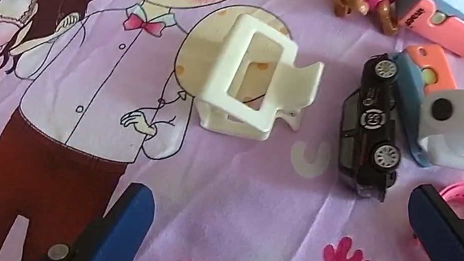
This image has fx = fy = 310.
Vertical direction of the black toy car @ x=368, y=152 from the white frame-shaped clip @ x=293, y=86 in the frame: down
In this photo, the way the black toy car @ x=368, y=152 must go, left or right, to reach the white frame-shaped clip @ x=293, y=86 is left.
